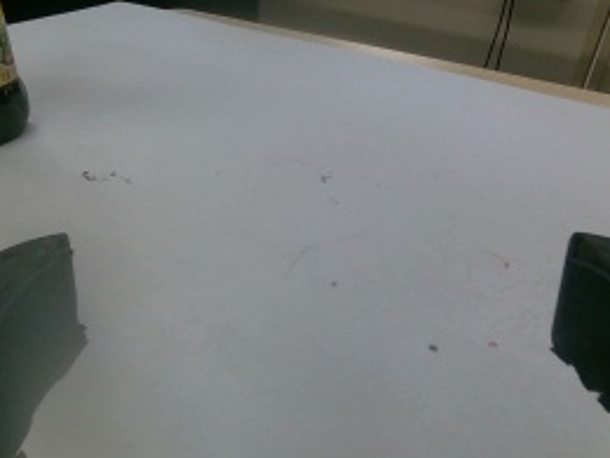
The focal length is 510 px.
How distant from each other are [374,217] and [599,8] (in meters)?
1.355

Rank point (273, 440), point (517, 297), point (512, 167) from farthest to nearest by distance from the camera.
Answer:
point (512, 167)
point (517, 297)
point (273, 440)

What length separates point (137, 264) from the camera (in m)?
0.216

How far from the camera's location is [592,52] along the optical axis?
1.345 m

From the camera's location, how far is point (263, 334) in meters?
0.188

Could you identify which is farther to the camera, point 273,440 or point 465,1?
point 465,1

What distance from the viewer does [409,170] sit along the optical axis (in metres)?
0.297

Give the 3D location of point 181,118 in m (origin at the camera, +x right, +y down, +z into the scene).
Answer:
(-0.085, -0.076, 0.344)

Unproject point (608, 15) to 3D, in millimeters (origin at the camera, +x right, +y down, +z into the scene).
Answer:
(743, -525, 1289)

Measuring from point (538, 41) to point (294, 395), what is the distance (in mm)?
1468

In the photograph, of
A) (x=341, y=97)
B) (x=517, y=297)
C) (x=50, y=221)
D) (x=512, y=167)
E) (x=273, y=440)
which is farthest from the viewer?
(x=341, y=97)

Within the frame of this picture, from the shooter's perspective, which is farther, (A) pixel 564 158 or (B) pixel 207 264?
(A) pixel 564 158

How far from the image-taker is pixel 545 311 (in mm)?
207

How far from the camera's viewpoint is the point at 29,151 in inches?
11.64

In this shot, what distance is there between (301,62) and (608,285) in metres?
0.408

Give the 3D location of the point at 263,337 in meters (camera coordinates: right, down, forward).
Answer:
(-0.015, 0.040, 0.187)

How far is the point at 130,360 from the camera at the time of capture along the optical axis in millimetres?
174

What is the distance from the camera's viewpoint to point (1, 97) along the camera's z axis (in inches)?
11.34

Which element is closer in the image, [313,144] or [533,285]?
[533,285]

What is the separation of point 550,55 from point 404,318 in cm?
142.4

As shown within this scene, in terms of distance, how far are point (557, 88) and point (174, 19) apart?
0.406 m

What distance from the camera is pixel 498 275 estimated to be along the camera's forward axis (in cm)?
22.4

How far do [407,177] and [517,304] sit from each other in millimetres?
104
